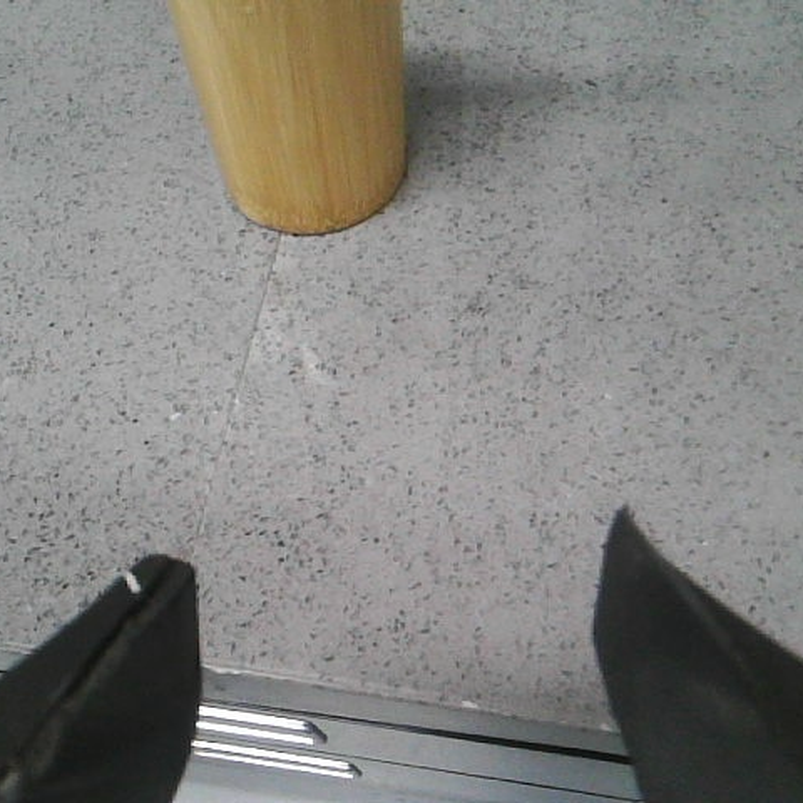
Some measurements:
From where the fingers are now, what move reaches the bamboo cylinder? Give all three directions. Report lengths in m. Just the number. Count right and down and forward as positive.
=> [-0.030, -0.069, 0.194]
